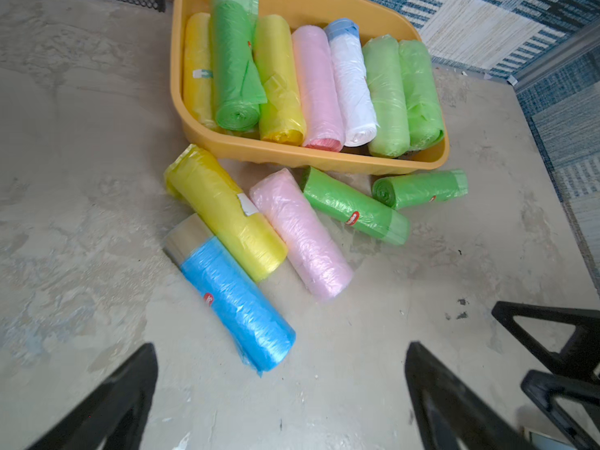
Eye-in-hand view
Best lateral move for the gripper to clear the long green roll at pixel (352, 206): left.
Relative to the storage box at pixel (310, 160), the gripper is on the left.
The long green roll at pixel (352, 206) lies, in relation to the end yellow roll at pixel (196, 67), on the right side of it in the image.
